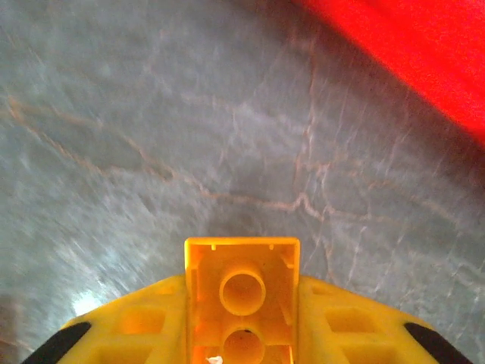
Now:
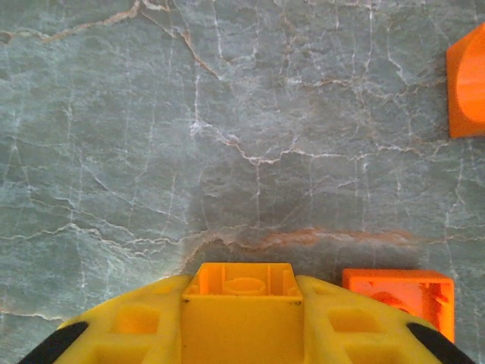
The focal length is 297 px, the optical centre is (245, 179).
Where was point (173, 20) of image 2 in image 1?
[323, 231]
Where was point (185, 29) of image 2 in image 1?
[330, 243]
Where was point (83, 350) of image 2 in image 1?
on the gripper
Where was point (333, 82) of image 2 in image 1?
hidden
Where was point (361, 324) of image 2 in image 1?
on the gripper
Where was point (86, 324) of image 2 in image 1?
on the gripper
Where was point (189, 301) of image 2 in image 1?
moved
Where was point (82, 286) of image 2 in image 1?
out of view
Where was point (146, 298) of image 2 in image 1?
on the gripper
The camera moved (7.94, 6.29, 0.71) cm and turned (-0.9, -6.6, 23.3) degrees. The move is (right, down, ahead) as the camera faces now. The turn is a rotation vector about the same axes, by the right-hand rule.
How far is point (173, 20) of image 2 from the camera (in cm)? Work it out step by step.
In image 1: (323, 231)
Lens distortion: small
With the camera's turn undone = (323, 231) rotated by (0.9, 6.6, -23.3) degrees = (374, 185)
Parallax in x = 374 - 173 = 201 px
Pixels from centre = 374 - 245 = 129 px
Depth = (focal length * move right - pixels from centre * move ahead) / parallax = (297 * 7.94 - 129 * 0.71) / 201 = (2358.18 - 91.59) / 201 = 2266.59 / 201 = 11.3 cm
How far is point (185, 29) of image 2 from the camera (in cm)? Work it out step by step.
In image 1: (330, 243)
Lens distortion: small
With the camera's turn undone = (330, 243) rotated by (0.9, 6.6, -23.3) degrees = (386, 194)
Parallax in x = 386 - 185 = 201 px
Pixels from centre = 386 - 245 = 141 px
Depth = (focal length * move right - pixels from centre * move ahead) / parallax = (297 * 7.94 - 141 * 0.71) / 201 = (2358.18 - 100.11) / 201 = 2258.07 / 201 = 11.2 cm
